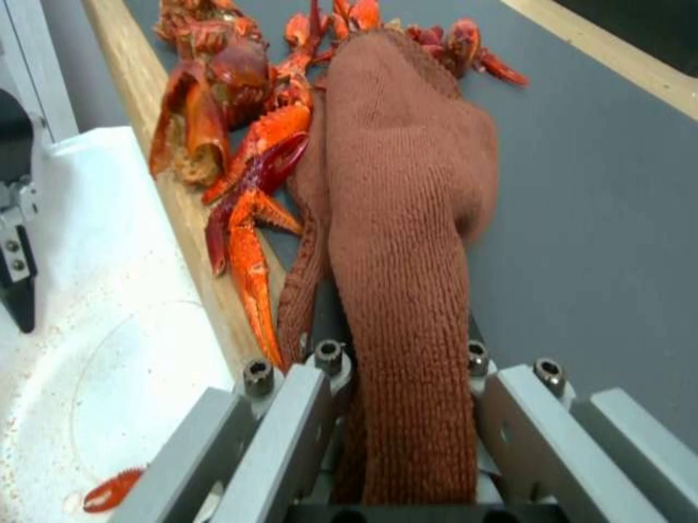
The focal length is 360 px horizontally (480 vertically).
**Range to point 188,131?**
Roughly 0.138 m.

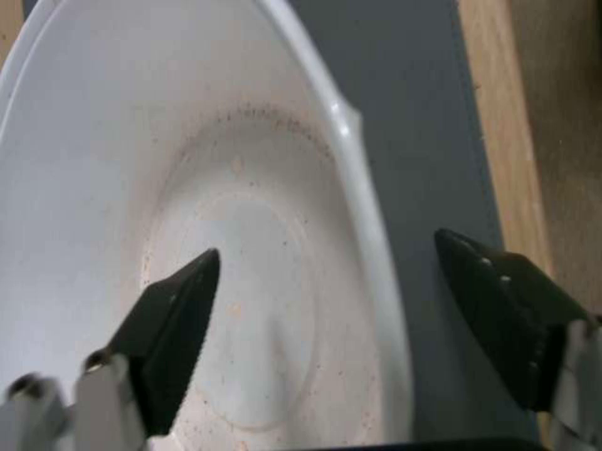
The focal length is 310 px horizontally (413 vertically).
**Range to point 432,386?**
Roughly 0.163 m.

